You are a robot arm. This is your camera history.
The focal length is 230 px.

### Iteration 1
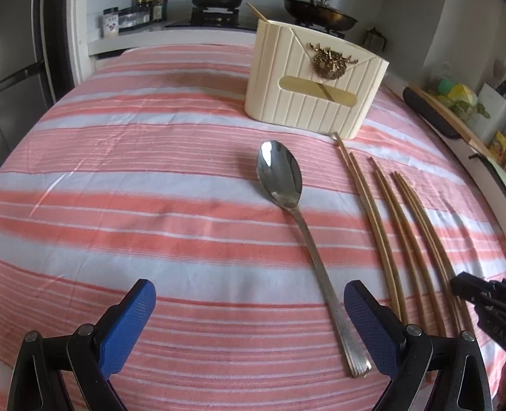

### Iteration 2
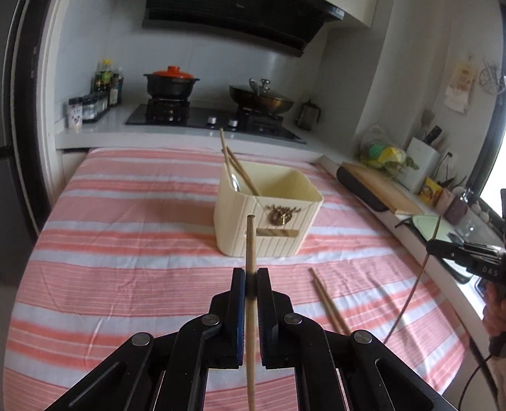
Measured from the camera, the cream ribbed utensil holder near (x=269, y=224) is 0.352 m away.
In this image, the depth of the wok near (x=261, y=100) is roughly 0.881 m.
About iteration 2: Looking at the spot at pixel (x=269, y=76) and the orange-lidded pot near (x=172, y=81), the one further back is the spot at pixel (x=269, y=76).
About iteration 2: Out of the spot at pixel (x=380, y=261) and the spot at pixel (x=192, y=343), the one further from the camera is the spot at pixel (x=380, y=261).
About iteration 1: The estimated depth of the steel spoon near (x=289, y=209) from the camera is 0.180 m.
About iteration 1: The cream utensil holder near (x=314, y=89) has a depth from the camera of 0.228 m.
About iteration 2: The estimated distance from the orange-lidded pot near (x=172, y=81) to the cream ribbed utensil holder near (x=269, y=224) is 0.750 m.
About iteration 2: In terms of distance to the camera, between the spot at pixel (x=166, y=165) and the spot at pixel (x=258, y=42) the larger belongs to the spot at pixel (x=258, y=42).
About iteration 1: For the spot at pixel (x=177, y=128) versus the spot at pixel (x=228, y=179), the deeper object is the spot at pixel (x=177, y=128).
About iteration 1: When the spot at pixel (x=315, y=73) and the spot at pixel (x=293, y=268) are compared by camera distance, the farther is the spot at pixel (x=315, y=73).
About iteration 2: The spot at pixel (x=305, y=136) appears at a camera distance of 1.140 m.
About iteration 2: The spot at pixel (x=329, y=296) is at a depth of 0.346 m.
